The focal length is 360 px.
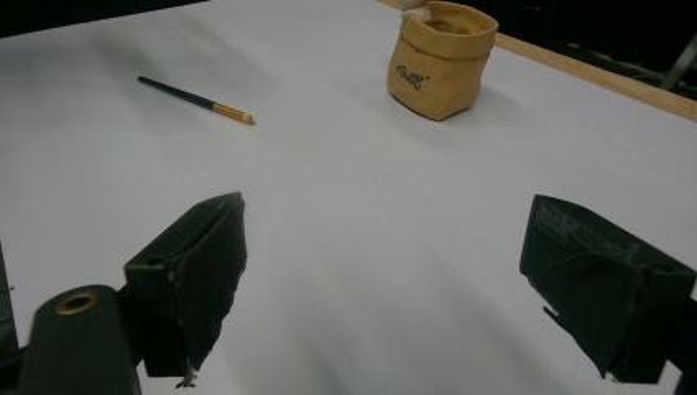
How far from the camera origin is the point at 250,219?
0.24 m

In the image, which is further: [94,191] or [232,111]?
[232,111]

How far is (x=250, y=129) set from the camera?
30.8cm

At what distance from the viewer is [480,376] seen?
0.554 feet

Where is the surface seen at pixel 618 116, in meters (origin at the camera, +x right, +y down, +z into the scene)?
(0.254, -0.077, 0.331)

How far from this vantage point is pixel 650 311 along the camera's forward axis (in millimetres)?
64

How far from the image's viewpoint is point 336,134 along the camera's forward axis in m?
0.30

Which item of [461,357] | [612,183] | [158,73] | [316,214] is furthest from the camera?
[158,73]

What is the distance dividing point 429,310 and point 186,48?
1.331ft

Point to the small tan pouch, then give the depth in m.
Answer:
(443, 61), 0.281 m

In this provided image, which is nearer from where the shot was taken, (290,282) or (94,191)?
(290,282)

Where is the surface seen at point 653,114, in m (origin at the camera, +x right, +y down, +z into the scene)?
(0.288, -0.079, 0.333)

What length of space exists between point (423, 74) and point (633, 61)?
208.6 centimetres

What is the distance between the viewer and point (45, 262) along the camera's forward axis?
0.21m

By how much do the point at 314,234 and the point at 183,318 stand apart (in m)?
0.16

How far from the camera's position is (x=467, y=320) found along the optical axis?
0.19 meters

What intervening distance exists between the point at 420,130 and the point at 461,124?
0.04 meters

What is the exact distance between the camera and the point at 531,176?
26.9cm
